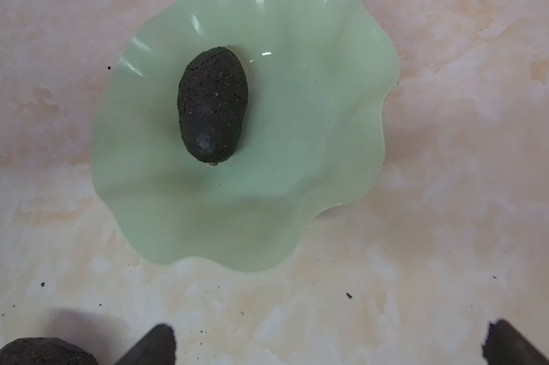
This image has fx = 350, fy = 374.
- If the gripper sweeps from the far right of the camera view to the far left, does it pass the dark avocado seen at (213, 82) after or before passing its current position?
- After.
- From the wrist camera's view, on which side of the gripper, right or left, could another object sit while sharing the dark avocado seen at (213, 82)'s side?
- Left.
